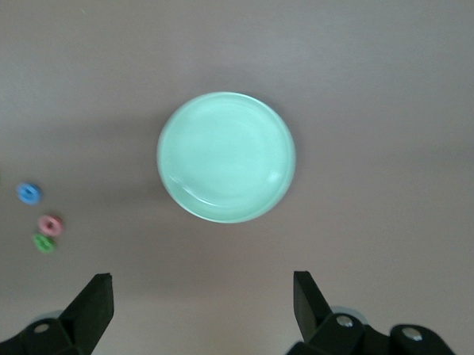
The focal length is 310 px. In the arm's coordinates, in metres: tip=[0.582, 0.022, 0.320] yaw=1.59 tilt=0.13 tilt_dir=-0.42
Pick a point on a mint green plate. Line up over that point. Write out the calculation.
Mint green plate: at (227, 153)
Where the gripper would land: (225, 155)
Gap right in the image ≈ 0.002 m
Gap up in the image ≈ 0.004 m
Image right, in the arm's axes = (cos(yaw), sin(yaw)) = (cos(1.59), sin(1.59)) = (-0.019, 1.000)
Image up, in the arm's axes = (-sin(yaw), cos(yaw)) = (-1.000, -0.019)
Move = gap right × image right + gap up × image up = 0.002 × (-0.019, 1.000) + 0.004 × (-1.000, -0.019) = (-0.004, 0.002) m
Target = tip + move = (0.582, 0.022) + (-0.004, 0.002) = (0.578, 0.024) m
Distance to move = √((-0.004)² + 0.002²) = 0.004 m
Lined up before the move (within 0.02 m)? 0.004 < 0.02, so yes
